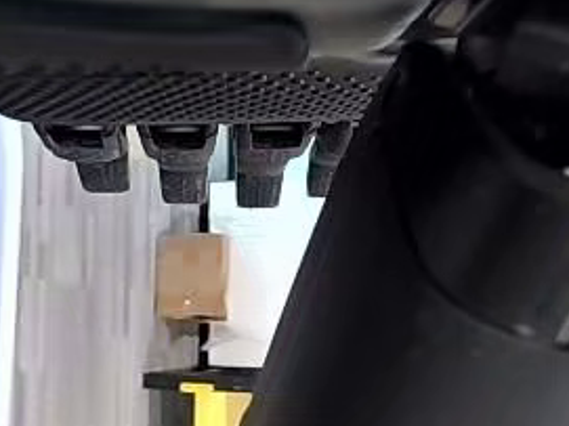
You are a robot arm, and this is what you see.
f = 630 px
Prompt: what's the gap in depth from point (456, 202) to point (112, 154)
Response: 79 mm

Prompt: what's the gap in depth from point (391, 254) to point (72, 137)
Response: 64 mm

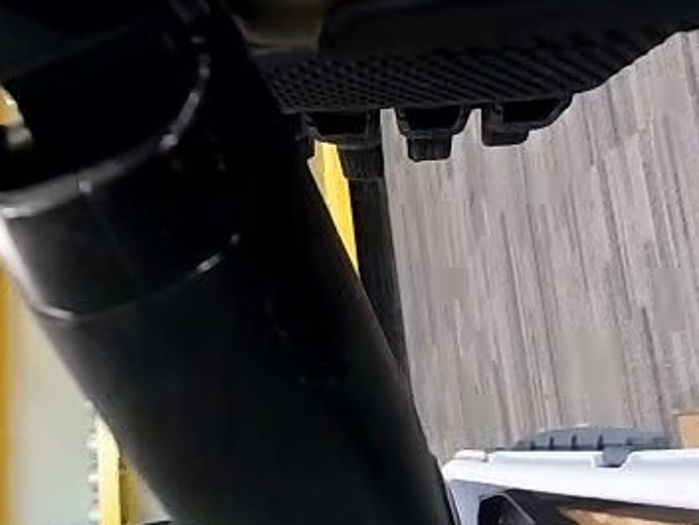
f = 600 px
Prompt: what's the gap in depth from point (216, 12) to point (553, 288)
Response: 1085 mm

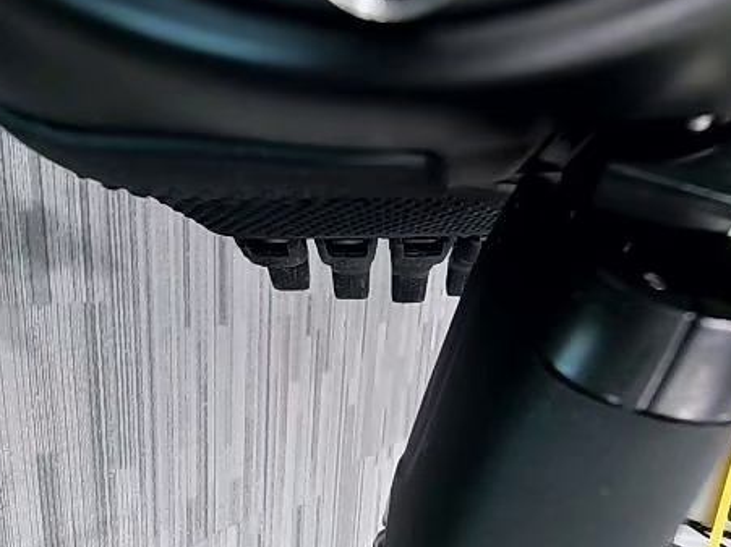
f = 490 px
Prompt: what's the gap in depth from point (143, 434) to point (237, 382)
Response: 141 mm

